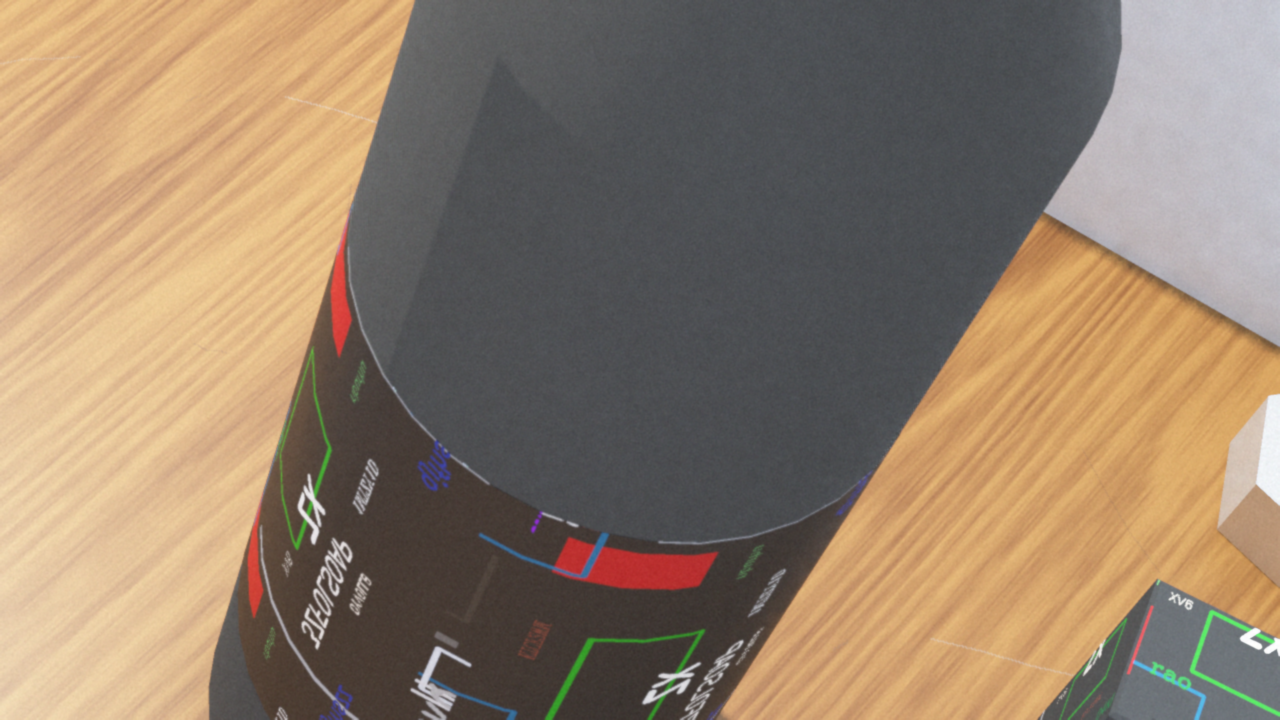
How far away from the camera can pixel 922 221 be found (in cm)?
37.3

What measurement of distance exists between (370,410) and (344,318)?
0.014 metres

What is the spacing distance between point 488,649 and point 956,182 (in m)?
0.131

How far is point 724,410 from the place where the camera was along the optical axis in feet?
1.327

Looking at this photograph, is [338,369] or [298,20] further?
[298,20]

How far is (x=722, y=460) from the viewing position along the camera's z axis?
416 mm

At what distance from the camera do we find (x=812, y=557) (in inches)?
18.51

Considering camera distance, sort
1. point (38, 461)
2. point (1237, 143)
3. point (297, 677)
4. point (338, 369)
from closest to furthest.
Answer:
1. point (338, 369)
2. point (297, 677)
3. point (38, 461)
4. point (1237, 143)

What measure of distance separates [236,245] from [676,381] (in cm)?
24.5

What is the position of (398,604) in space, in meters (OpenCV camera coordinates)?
(-0.037, 0.037, 0.472)

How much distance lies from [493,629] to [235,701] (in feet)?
0.330

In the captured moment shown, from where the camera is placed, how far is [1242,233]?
660 mm

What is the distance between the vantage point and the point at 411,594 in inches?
18.40

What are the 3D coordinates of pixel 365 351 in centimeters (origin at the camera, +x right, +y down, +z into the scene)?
(-3.9, -0.1, 44.2)

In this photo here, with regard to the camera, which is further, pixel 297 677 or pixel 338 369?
pixel 297 677

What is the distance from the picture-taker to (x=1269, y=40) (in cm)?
61.6

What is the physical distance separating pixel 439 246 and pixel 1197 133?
0.911 ft

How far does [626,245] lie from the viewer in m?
0.379

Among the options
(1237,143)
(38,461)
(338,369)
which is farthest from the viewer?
(1237,143)

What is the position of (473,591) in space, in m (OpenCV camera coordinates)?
(-0.024, 0.034, 0.457)

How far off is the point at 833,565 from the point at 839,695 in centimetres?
2.9

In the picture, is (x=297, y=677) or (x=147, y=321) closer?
(x=297, y=677)

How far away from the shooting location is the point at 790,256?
373 millimetres
